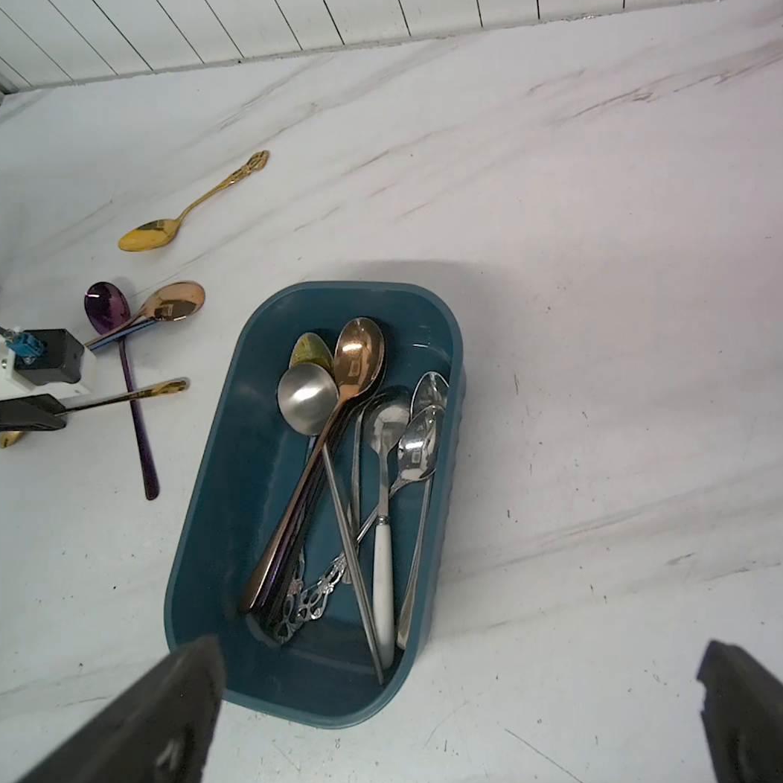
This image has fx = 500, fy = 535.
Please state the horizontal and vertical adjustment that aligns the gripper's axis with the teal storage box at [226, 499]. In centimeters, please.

Move the gripper 16.0cm to the left and 12.9cm down.

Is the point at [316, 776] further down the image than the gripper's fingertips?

Yes.

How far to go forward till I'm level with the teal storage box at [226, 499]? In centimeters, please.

The teal storage box at [226, 499] is 21.1cm ahead.

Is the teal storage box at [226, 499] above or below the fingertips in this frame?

In the frame, the teal storage box at [226, 499] is above the fingertips.

